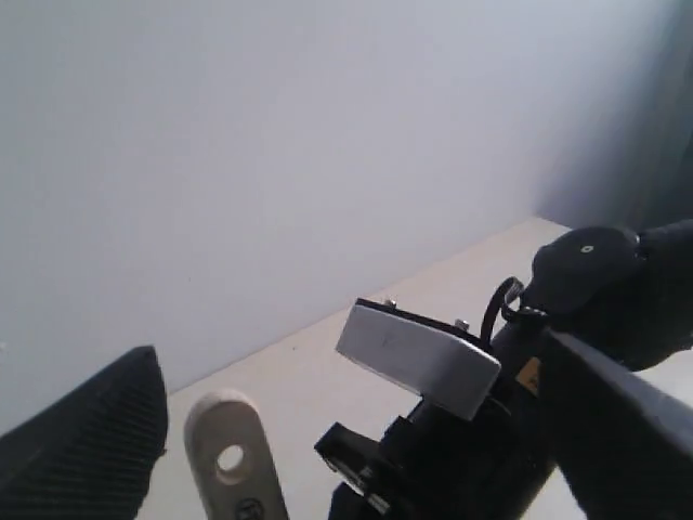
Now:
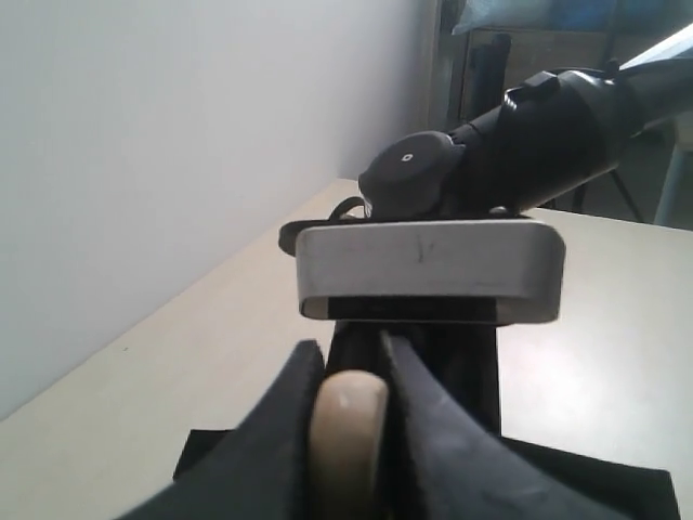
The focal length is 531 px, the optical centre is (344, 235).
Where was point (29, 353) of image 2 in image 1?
[228, 331]
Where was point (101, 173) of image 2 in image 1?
[313, 189]
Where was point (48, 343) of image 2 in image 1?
[243, 326]
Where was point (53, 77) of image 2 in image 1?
[292, 104]
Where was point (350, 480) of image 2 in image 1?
on the gripper
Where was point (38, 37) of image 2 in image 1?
[287, 69]
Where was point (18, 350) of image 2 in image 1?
[220, 327]
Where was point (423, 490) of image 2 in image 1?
on the gripper
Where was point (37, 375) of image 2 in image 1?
[230, 350]
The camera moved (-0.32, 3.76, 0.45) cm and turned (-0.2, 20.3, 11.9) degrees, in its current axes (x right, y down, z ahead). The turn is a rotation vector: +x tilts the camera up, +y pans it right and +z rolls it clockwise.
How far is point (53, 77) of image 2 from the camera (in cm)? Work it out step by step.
Match in image 1: (292, 104)
Lens distortion: small
Without the rotation = (292, 104) rotated by (0.2, -20.3, -11.9) degrees = (57, 123)
Parallax in y = 123 − 77 = 46 px
Pixels from centre = 123 − 235 = -112 px
Depth = (focal length × move down − pixels from centre × move ahead) ÷ parallax = (531 × 3.76 − (-112) × 0.45) ÷ 46 = (1996.56 − (-50.4)) ÷ 46 = 2046.96 ÷ 46 = 44.5 cm
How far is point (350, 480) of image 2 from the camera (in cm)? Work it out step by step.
Match in image 1: it moves with the camera, so can't triangulate
Depth ≈ 7.6 cm
